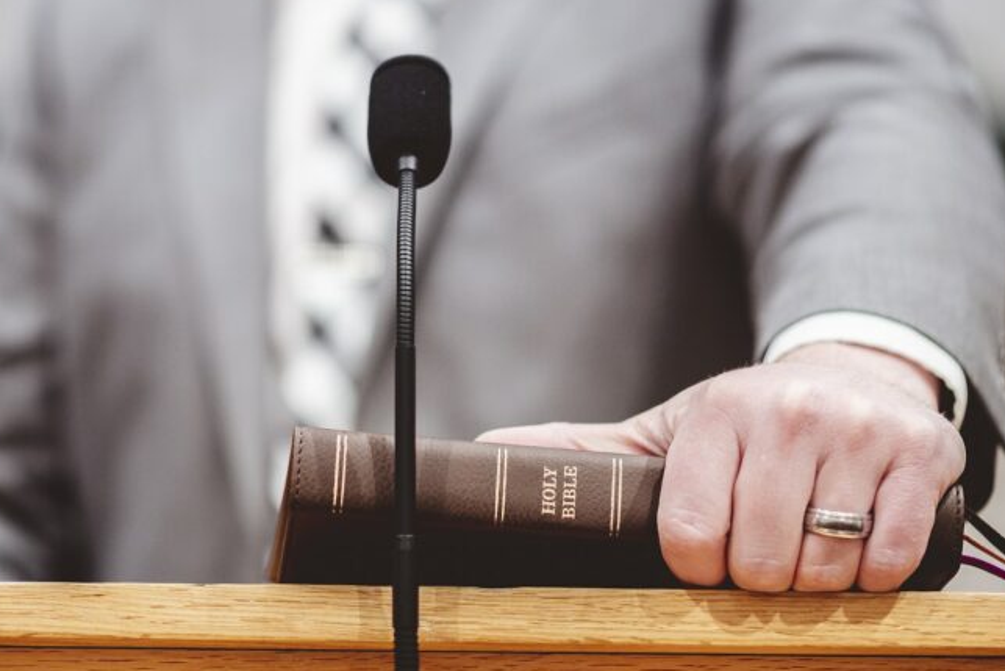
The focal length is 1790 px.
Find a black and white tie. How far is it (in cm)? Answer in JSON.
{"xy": [339, 147], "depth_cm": 100.9}
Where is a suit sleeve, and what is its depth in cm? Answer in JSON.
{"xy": [861, 125], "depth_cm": 82.5}
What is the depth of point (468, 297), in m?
0.959
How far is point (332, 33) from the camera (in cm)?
105.8
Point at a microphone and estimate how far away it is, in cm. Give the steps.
Location: (408, 118)
Endpoints: (397, 185), (411, 53)
Apparent size = sqrt((411 - 397)^2 + (185 - 53)^2) = 133 px
Physical size ≈ 4.0 cm
Depth = focal length * physical size / apparent size = 1790 * 4.0 / 133 = 53.8 cm
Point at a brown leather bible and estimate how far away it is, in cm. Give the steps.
Location: (496, 513)
Endpoints: (285, 504), (957, 543)
Apparent size = sqrt((957 - 285)^2 + (543 - 504)^2) = 673 px
Physical size ≈ 19.6 cm
Depth = focal length * physical size / apparent size = 1790 * 19.6 / 673 = 52.1 cm
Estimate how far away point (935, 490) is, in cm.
53.0
